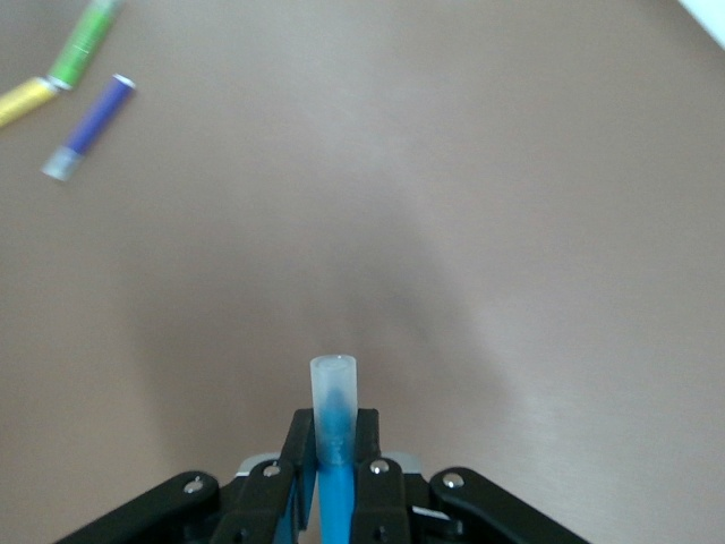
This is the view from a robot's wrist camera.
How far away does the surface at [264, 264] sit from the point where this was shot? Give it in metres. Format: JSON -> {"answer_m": 0.388}
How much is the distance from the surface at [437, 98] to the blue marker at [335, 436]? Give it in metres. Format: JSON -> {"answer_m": 0.331}
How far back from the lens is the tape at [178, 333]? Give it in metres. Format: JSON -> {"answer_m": null}
